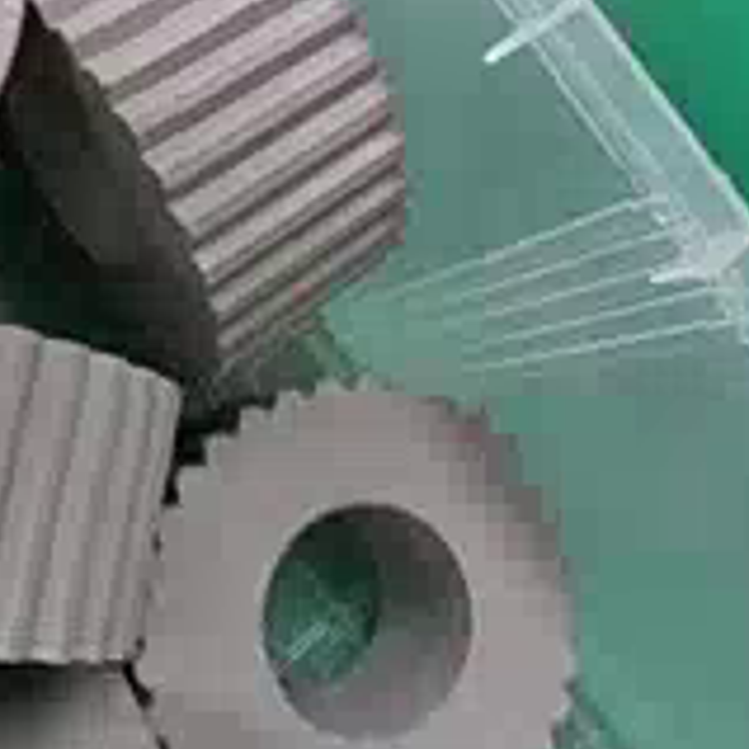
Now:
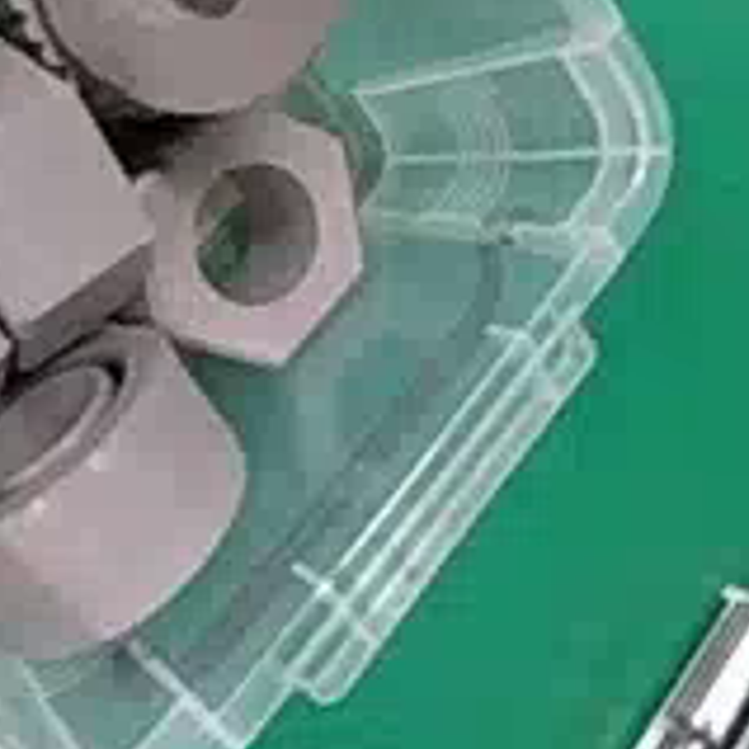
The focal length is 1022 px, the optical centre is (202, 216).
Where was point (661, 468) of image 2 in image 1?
out of view
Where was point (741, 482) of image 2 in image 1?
out of view
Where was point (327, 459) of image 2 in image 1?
out of view
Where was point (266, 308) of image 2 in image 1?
out of view
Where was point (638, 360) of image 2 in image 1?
out of view
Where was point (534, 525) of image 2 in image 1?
out of view
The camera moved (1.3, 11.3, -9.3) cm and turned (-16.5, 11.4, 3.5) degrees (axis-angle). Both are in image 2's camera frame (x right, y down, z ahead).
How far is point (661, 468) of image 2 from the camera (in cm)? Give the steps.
In image 1: out of view, so can't triangulate
Estimated depth ≈ 52.2 cm
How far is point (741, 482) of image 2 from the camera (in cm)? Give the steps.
In image 1: out of view, so can't triangulate
Estimated depth ≈ 54.9 cm
